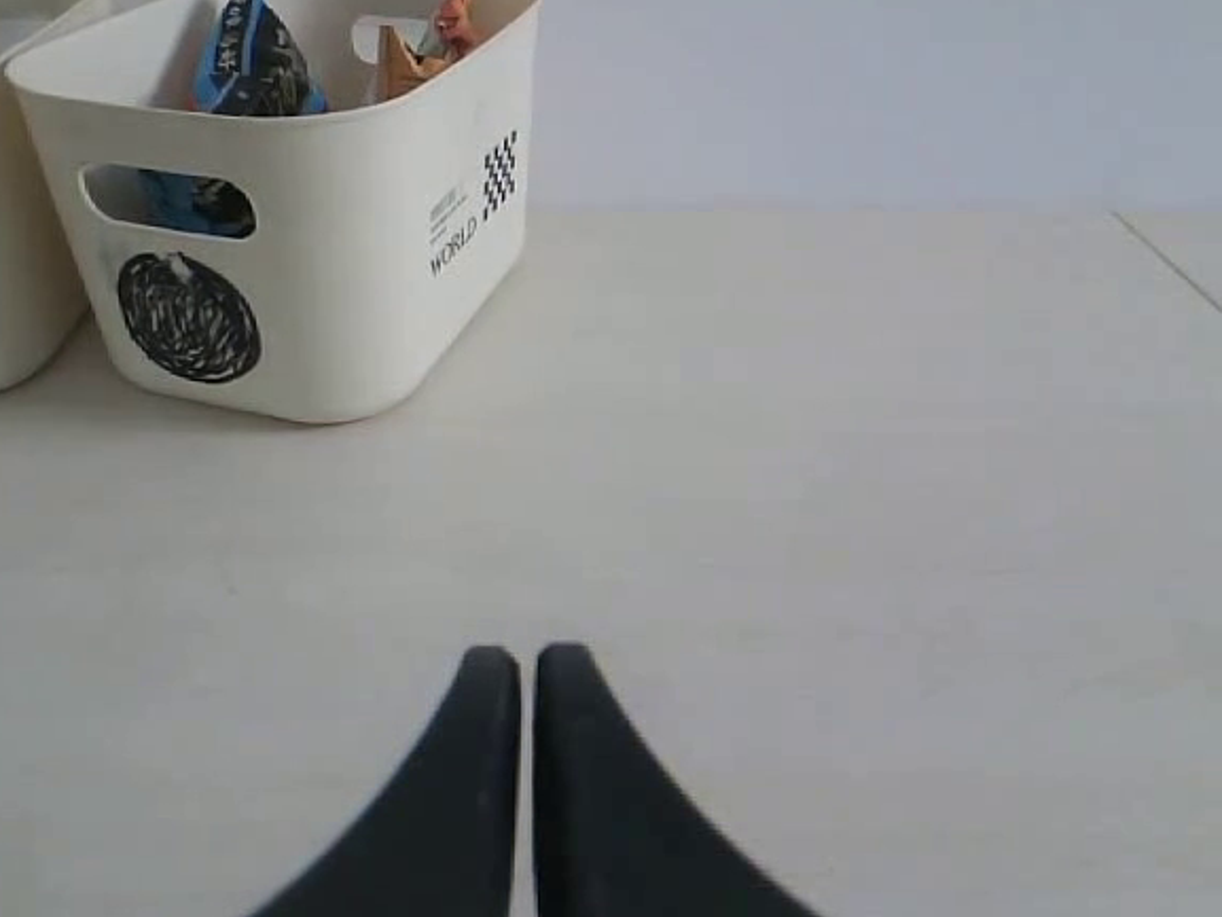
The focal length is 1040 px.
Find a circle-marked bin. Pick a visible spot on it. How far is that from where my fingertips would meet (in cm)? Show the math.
Where the fingertips would meet: pixel (536, 715), depth ≈ 12.0 cm
Circle-marked bin: pixel (320, 318), depth ≈ 42.9 cm
Forward = object depth − fingertip depth = 42.9 − 12.0 = 30.9 cm
Right of the fingertips ≈ -9.0 cm
Down from the fingertips ≈ -8.1 cm
Distance = √(forward² + right² + down²) = √(30.9² + (-9.0)² + (-8.1)²) = 33.2 cm
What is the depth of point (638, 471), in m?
0.442
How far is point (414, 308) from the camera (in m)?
0.457
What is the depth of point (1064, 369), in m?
0.506
